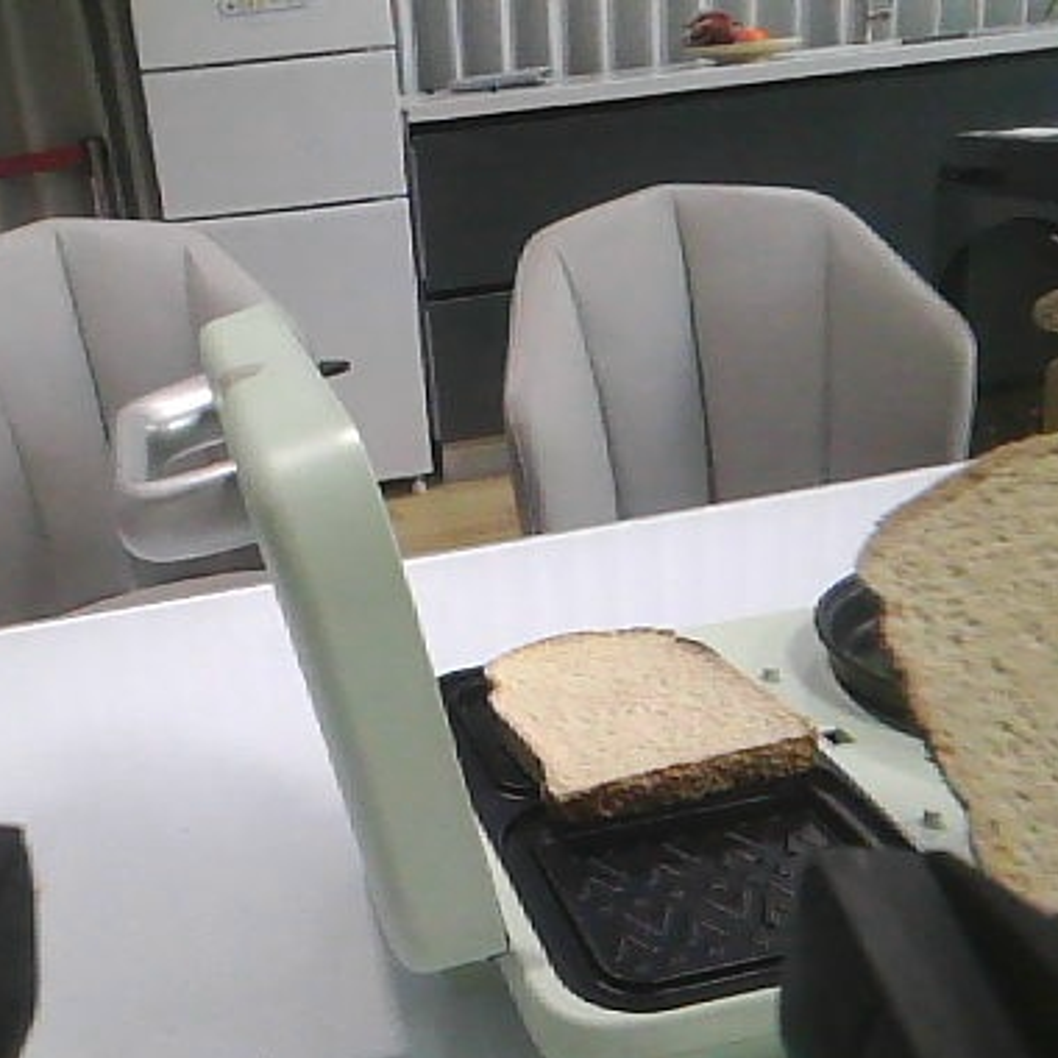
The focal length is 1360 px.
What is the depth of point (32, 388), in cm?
164.9
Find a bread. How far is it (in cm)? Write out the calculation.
Pixel: (630, 722)
Edges: (511, 743), (761, 687)
Size in pixels = sqrt((761 - 511)**2 + (743 - 687)**2) = 256 px
Actual size ~ 10.4 cm
Depth = focal length * actual size / size in pixels = 1360 * 10.4 / 256 = 55.2 cm
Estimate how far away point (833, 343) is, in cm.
140.7
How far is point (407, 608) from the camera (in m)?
0.341
